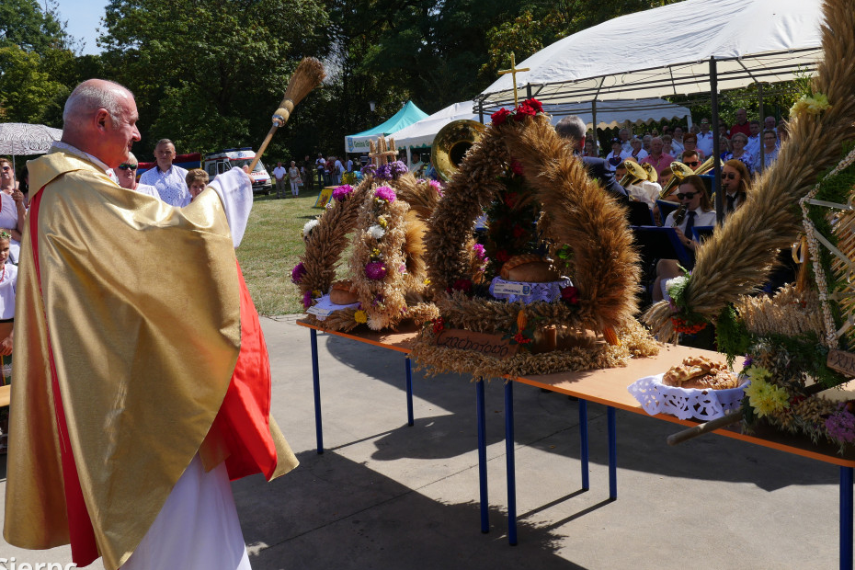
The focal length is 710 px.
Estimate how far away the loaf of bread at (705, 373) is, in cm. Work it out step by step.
Endpoints: (663, 374), (738, 378)
Physical size ≈ 26.3 cm
Apparent size = √((738 - 663)² + (378 - 374)²) = 75 px
Distance from the camera = focal length × physical size / apparent size = 710 × 26.3 / 75 = 249.0 cm
